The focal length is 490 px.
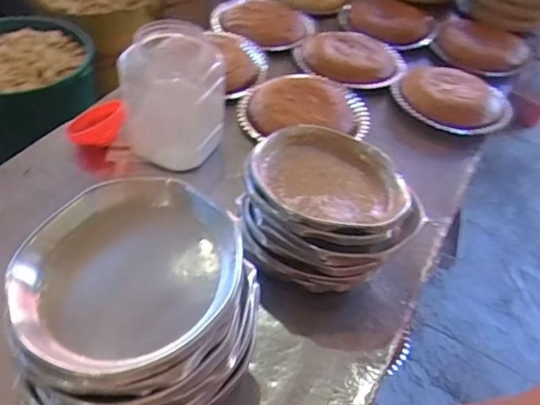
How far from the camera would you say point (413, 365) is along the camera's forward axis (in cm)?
149.6

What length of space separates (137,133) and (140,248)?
317mm

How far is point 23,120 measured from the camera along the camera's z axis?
1442mm

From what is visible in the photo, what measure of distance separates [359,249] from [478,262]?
4.507ft

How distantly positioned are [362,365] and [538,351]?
127.1cm

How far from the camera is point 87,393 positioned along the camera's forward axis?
38.5 cm

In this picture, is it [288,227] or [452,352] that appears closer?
[288,227]

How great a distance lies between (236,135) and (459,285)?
3.903 feet

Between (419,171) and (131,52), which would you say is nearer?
(131,52)

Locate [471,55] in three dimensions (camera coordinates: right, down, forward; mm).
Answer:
(425, -309, 1042)

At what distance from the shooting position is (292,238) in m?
0.57

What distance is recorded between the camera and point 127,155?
0.77 m

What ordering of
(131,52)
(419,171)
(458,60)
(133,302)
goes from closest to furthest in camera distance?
1. (133,302)
2. (131,52)
3. (419,171)
4. (458,60)

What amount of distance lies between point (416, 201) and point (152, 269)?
1.126ft

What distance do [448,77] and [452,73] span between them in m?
0.03

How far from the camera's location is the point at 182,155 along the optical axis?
733mm

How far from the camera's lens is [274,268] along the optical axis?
1.934ft

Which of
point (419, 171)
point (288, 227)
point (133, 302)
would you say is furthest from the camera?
point (419, 171)

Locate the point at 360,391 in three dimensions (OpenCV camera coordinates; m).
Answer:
(0.098, 0.207, 0.538)

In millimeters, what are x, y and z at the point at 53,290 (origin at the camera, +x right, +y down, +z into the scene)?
(-196, 79, 445)

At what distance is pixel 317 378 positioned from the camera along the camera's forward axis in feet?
1.80

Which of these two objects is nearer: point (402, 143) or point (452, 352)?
point (402, 143)

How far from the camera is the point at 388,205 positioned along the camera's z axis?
0.62 metres
